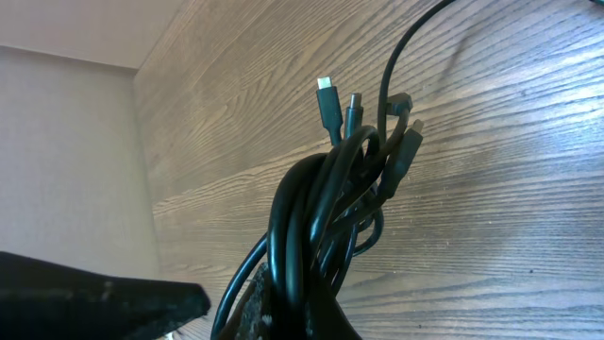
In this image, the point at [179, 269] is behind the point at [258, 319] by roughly 0.695 meters.
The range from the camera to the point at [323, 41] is 0.369 meters.
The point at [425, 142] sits 0.289 meters from the camera.
